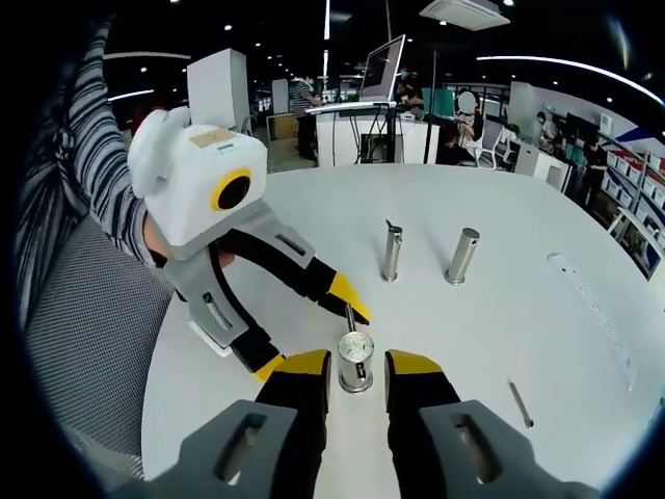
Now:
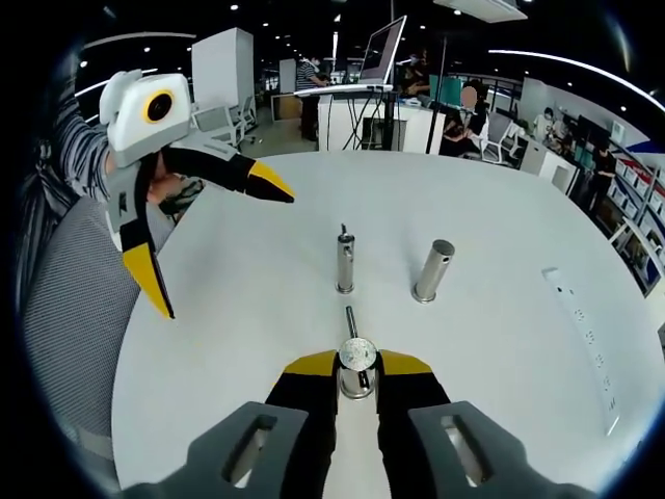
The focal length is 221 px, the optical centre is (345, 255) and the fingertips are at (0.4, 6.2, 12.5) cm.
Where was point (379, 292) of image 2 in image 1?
[418, 278]
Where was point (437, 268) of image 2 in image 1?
[466, 251]
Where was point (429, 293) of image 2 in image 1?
[460, 275]
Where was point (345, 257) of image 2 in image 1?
[394, 246]
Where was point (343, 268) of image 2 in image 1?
[388, 258]
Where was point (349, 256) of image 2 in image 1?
[398, 244]
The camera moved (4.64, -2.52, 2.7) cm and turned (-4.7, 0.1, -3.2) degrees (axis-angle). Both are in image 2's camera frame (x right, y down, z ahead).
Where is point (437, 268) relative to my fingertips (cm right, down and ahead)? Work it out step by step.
In image 1: (466, 251)
Lens distortion: too large to triangulate
Depth ≈ 17.3 cm
Right of the camera ≈ 7.6 cm
Down from the camera ≈ 1.1 cm
From the fingertips = (right, down, depth) − fingertips = (7.6, 1.1, 17.3) − (0.4, 6.2, 12.5) = (7.2, -5.1, 4.8) cm
Between the fingers? no
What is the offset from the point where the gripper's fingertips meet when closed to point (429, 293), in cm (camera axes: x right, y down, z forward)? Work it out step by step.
In image 1: (460, 275)
Lens distortion: small
With the camera's turn undone = (460, 275) rotated by (4.7, -0.1, 3.2) degrees = (458, 263)
Disparity in y = 263 − 293 = -30 px
Pixels from centre = 263 − 255 = 8 px
Depth = (focal length × move down − pixels from centre × move ahead) / disparity = (221 × (-2.52) − 8 × 2.7) / (-30) = (-556.92 − 21.6) / (-30) = -578.52 / (-30) = 19.3 cm
Right of the camera ≈ 7.8 cm
Down from the camera ≈ 3.6 cm
From the fingertips = (right, down, depth) − fingertips = (7.8, 3.6, 19.3) − (0.4, 6.2, 12.5) = (7.4, -2.6, 6.8) cm
Between the fingers? no
